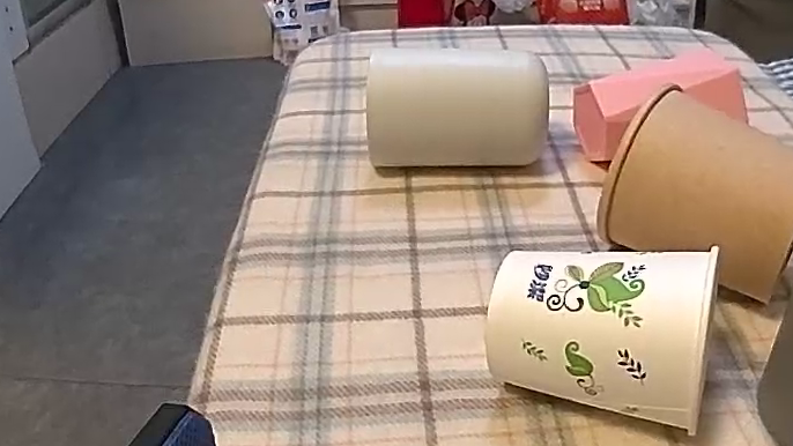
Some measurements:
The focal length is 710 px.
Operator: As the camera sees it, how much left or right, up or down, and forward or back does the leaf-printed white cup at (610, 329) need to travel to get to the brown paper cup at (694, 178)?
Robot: right by 0.05 m, up by 0.06 m, forward by 0.06 m
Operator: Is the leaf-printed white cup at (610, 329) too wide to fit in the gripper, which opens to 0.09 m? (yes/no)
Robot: no
